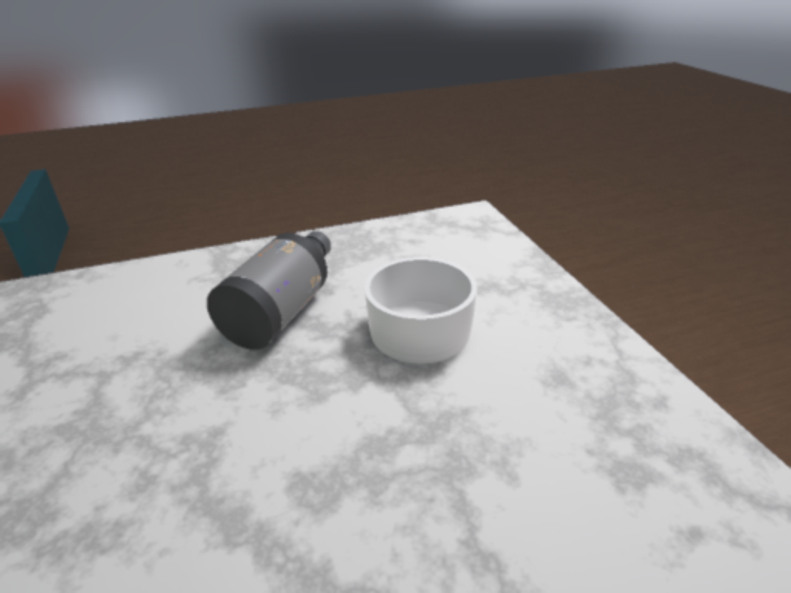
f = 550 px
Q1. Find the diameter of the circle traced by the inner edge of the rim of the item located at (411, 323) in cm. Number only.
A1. 9

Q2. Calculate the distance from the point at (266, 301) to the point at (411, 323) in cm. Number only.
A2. 12

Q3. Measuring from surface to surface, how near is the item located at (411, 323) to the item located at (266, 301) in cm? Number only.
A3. 6

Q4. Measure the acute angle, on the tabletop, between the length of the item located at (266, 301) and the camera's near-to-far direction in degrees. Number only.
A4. 23

